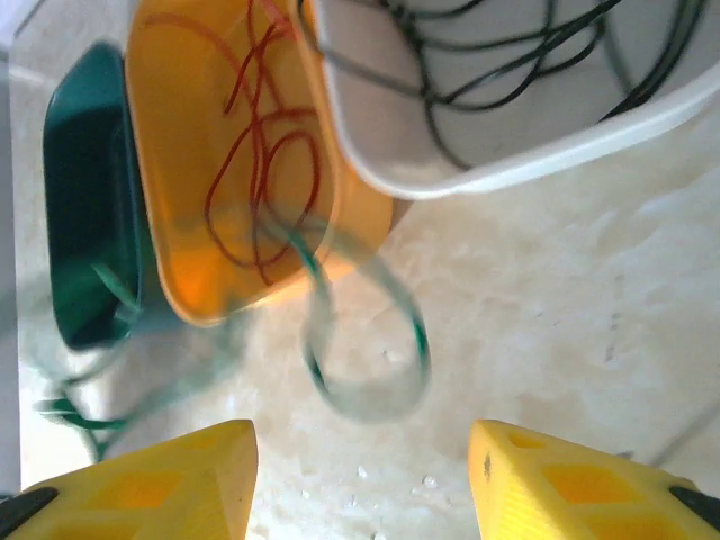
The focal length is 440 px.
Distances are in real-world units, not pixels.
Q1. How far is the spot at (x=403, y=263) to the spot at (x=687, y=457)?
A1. Going straight from the spot at (x=403, y=263) to the spot at (x=687, y=457) covers 156 mm.

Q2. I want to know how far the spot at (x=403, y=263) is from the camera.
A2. Relative to the camera, the spot at (x=403, y=263) sits at a depth of 257 mm.

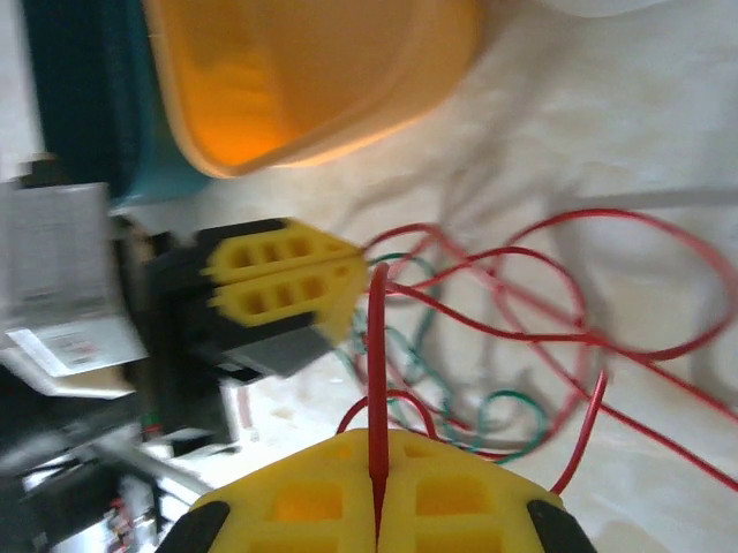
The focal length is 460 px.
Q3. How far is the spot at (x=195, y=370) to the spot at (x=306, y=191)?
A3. Going straight from the spot at (x=195, y=370) to the spot at (x=306, y=191) covers 145 mm.

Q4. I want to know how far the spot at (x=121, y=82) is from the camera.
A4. Relative to the camera, the spot at (x=121, y=82) sits at a depth of 381 mm.

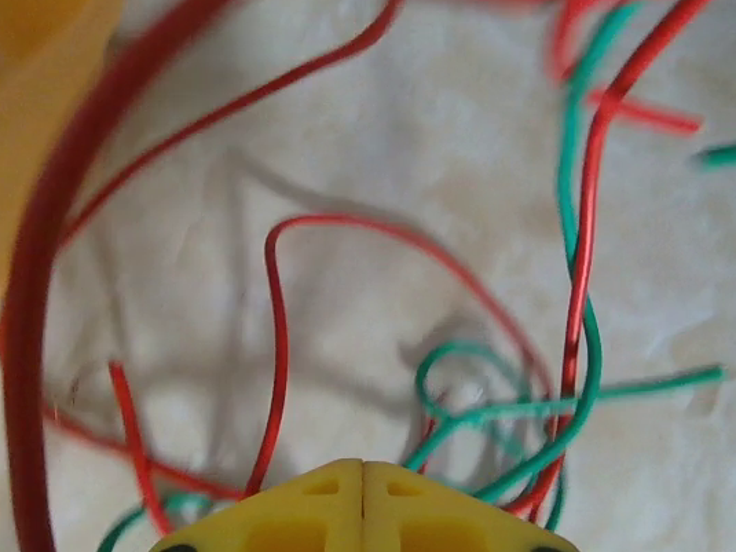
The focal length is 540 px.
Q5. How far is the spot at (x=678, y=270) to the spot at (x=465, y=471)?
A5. Going straight from the spot at (x=678, y=270) to the spot at (x=465, y=471) covers 134 mm.

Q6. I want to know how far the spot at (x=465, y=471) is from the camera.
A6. Relative to the camera, the spot at (x=465, y=471) sits at a depth of 155 mm.

